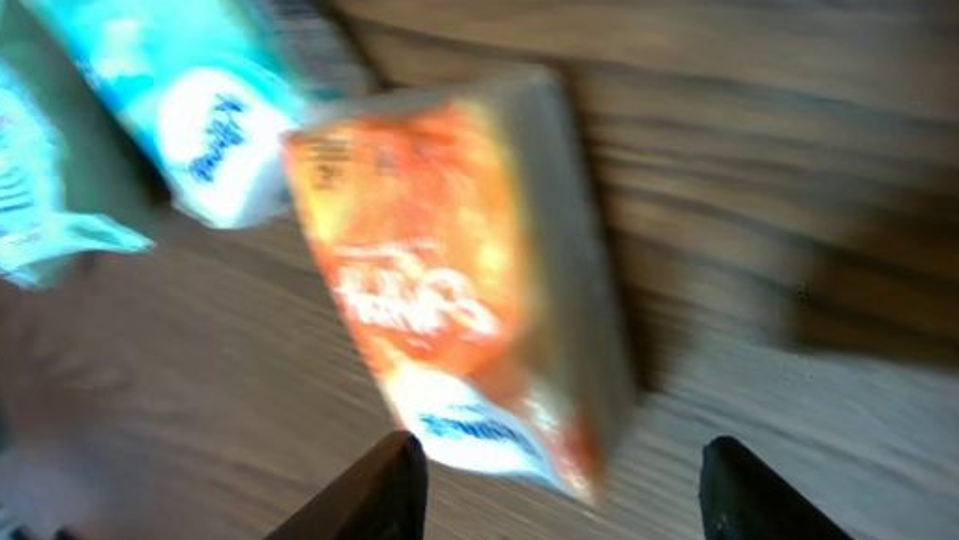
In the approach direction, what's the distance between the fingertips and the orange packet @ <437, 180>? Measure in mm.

Approx. 20mm.

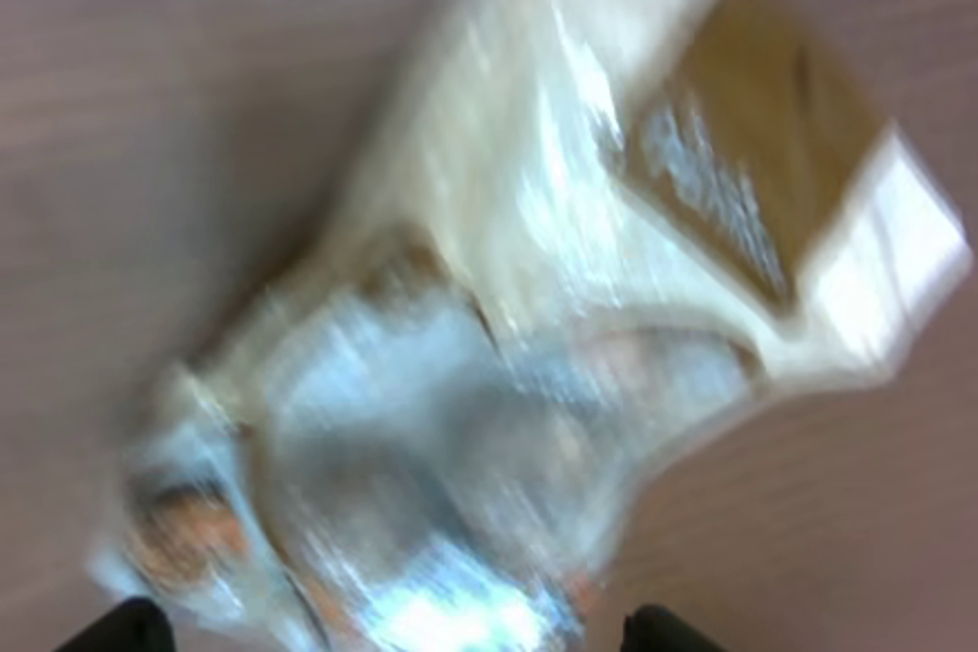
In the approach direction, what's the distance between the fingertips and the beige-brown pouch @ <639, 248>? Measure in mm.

Approx. 102mm.

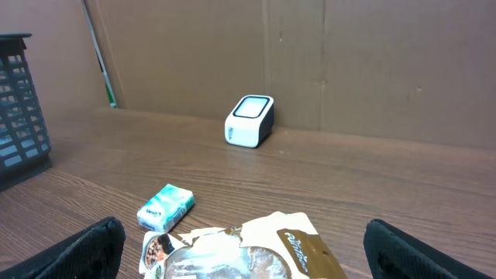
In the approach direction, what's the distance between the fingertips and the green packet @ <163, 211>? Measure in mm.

Approx. 207mm.

